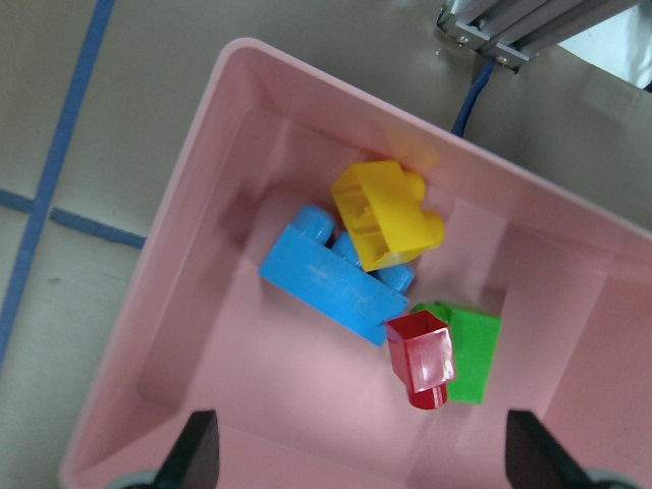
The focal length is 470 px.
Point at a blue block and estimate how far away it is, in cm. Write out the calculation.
Pixel: (324, 277)
Opposite edges: (281, 236), (402, 314)
Apparent span = √((402 − 281)² + (314 − 236)²) = 144 px
True span ≈ 9.4 cm
Distance = focal length × true span / apparent span = 470 × 9.4 / 144 = 30.7 cm
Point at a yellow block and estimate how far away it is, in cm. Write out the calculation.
Pixel: (377, 196)
Opposite edges: (367, 162), (410, 260)
Apparent span = √((410 − 367)² + (260 − 162)²) = 107 px
True span ≈ 6.7 cm
Distance = focal length × true span / apparent span = 470 × 6.7 / 107 = 29.4 cm
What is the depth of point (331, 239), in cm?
32.4
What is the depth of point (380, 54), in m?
0.324
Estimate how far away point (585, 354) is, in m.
0.363
